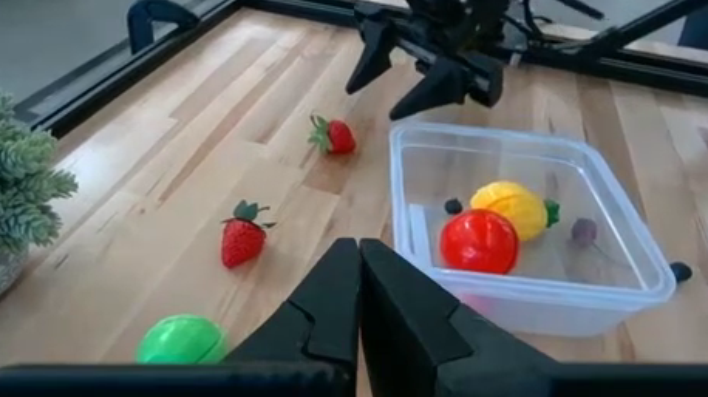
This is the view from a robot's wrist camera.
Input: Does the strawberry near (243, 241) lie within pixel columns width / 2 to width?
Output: no
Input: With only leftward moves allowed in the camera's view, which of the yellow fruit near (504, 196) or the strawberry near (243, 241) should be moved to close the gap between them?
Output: the yellow fruit
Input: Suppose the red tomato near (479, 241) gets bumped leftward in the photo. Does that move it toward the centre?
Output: yes
